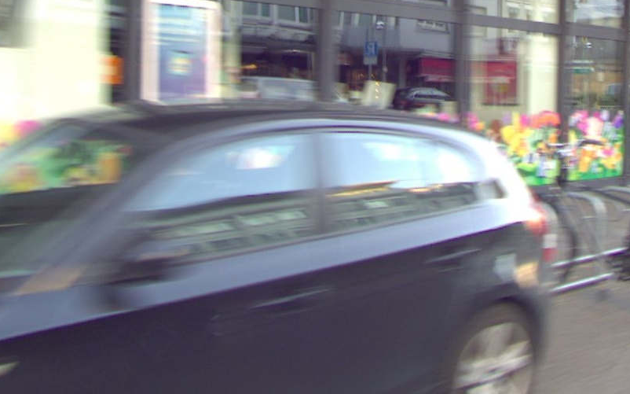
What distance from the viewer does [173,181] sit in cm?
359

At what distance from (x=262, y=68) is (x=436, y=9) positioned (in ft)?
21.2

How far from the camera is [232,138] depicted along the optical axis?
8.72ft

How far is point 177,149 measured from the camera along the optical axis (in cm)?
256

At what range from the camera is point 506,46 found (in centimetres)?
1035

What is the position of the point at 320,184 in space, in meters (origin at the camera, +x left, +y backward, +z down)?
(-0.03, -4.16, -0.07)

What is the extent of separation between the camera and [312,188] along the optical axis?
4260mm

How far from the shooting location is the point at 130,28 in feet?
20.7

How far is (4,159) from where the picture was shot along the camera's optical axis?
324 cm

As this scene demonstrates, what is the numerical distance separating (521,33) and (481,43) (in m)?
0.64

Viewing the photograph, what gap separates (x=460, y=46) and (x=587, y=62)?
8.49 m

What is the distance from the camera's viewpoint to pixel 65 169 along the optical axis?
2.61m

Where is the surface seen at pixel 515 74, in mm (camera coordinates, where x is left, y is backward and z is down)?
(-2694, -10297, -1574)

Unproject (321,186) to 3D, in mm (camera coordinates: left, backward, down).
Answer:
(-37, -4141, -56)

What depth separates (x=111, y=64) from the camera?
645cm
